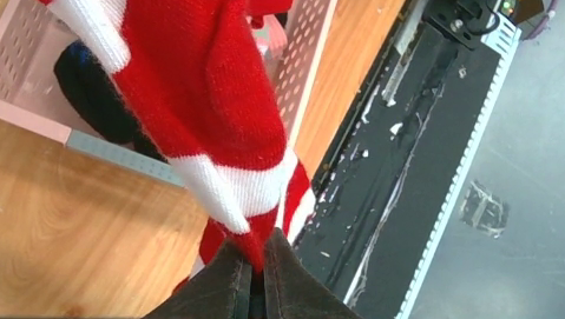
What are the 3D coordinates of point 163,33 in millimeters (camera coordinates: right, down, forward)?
(-22, -23, 91)

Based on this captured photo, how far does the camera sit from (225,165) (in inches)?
4.07

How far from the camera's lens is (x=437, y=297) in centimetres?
48.8

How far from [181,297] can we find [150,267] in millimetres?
328

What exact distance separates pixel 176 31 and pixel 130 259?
0.33 m

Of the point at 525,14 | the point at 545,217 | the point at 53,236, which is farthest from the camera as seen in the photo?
the point at 525,14

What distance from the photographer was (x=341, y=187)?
18.69 inches

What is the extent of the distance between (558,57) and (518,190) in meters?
0.18

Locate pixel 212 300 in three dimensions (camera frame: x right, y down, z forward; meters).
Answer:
(-0.012, 0.024, 0.086)

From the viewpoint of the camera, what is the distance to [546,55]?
604 millimetres

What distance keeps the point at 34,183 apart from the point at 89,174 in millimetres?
40

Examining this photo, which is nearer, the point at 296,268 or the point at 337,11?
the point at 296,268

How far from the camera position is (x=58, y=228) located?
0.38m

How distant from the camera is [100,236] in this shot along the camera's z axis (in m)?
0.39

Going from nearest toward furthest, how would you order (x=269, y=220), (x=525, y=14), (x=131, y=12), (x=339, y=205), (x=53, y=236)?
1. (x=131, y=12)
2. (x=269, y=220)
3. (x=53, y=236)
4. (x=339, y=205)
5. (x=525, y=14)

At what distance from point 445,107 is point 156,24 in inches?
19.00

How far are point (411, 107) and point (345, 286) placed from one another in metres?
0.19

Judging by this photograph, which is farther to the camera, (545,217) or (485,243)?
(545,217)

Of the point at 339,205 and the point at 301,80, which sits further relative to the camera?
the point at 339,205

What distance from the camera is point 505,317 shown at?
515 millimetres

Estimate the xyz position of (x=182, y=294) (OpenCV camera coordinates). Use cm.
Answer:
(-1.8, 2.4, 8.8)

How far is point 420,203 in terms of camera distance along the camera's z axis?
501 millimetres

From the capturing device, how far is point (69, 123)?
0.39 m
